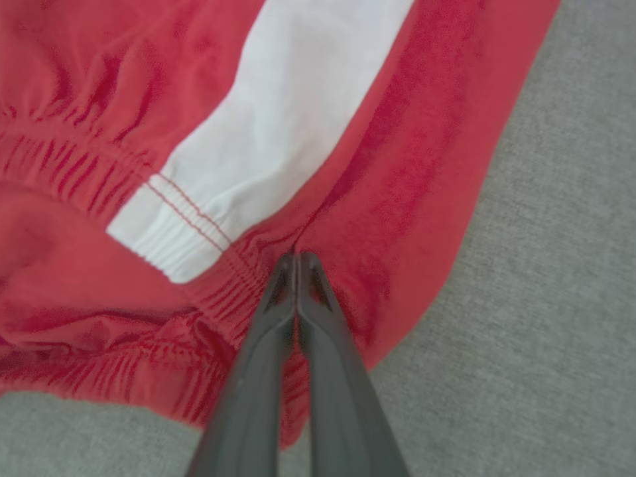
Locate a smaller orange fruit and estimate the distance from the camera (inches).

No smaller orange fruit in view, so I can't say.

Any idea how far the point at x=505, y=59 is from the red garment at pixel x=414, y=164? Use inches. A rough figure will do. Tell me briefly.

roughly 2 inches

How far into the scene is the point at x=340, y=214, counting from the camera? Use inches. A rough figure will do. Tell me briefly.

The point at x=340, y=214 sits about 4 inches away.

